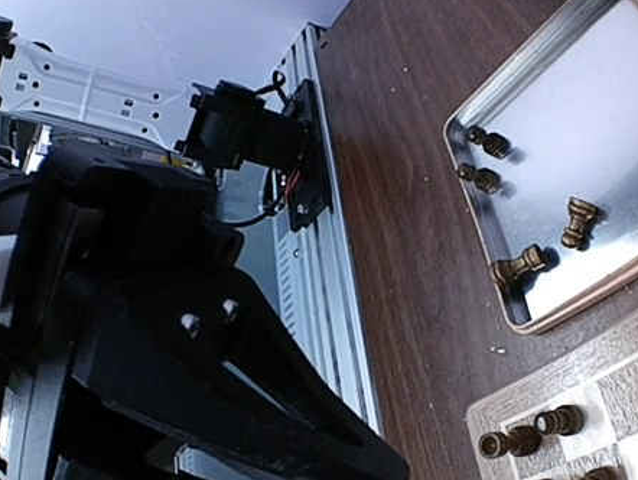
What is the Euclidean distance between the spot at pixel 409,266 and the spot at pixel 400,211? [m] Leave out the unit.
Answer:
0.049
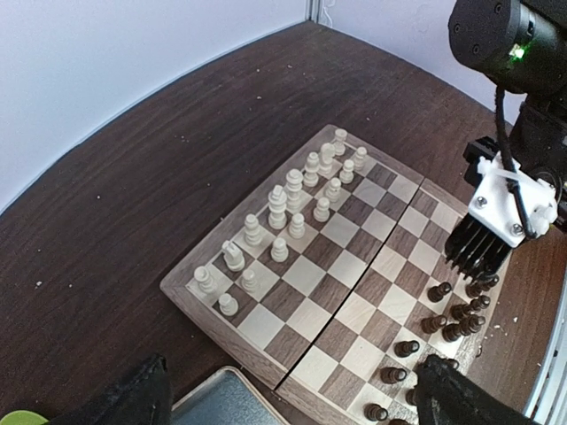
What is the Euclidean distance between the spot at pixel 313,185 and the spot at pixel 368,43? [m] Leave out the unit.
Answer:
0.459
